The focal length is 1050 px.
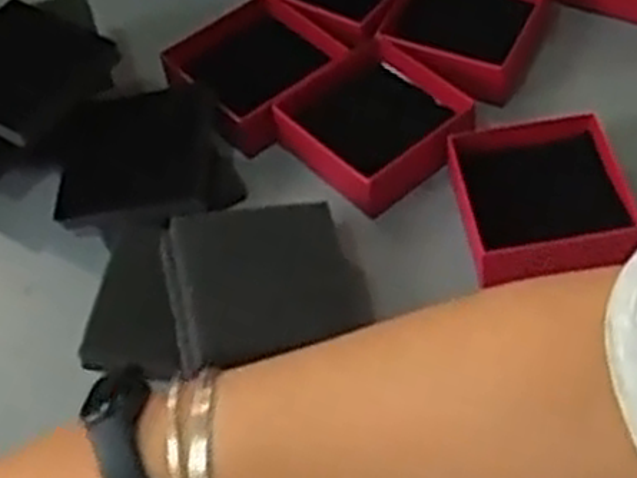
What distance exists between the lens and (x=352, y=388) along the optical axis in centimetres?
39.0

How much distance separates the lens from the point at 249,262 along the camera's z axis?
532 millimetres

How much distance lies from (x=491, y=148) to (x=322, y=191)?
103 millimetres

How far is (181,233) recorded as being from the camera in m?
0.54

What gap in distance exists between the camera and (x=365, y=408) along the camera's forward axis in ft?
1.28

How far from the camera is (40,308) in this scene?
23.30 inches

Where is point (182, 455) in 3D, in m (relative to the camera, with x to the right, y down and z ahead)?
(-0.049, 0.078, 0.394)

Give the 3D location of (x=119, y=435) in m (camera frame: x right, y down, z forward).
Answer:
(-0.070, 0.068, 0.383)

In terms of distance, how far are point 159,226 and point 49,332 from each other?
0.267 feet

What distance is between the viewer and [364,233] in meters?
0.60

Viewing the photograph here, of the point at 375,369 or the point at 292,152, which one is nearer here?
the point at 375,369

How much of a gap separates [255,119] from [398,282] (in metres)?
0.13

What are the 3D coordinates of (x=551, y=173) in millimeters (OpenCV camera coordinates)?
(135, -38, 597)

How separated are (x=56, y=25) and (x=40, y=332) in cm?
18.6

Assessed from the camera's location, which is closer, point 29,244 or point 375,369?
point 375,369

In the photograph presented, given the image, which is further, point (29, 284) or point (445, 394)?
point (29, 284)

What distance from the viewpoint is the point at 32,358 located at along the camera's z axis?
575 millimetres

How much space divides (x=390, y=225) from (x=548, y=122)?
0.360 feet

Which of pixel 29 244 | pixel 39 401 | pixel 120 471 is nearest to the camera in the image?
pixel 120 471

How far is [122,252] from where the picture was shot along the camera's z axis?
576mm

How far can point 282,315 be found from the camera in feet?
1.69

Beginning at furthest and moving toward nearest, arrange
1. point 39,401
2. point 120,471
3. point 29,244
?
point 29,244 > point 39,401 > point 120,471
